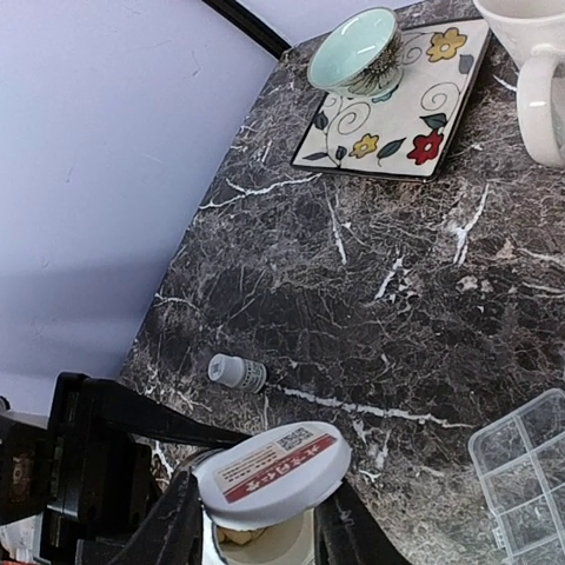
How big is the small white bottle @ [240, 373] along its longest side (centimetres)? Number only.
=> 5
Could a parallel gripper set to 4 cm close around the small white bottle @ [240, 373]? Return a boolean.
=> True
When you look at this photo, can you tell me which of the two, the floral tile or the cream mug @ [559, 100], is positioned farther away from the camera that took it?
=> floral tile
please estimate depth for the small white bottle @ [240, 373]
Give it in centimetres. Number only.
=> 36
